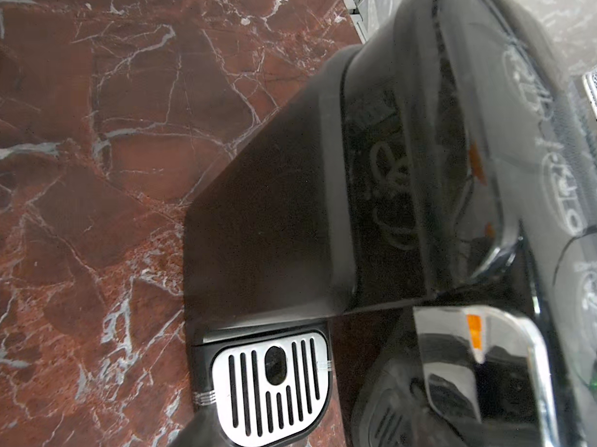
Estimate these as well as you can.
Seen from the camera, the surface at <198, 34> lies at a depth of 32.4 centimeters.
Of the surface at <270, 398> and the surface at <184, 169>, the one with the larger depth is the surface at <184, 169>.
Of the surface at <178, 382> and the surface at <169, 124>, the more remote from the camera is the surface at <169, 124>.
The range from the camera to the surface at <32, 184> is 22.8 centimeters.
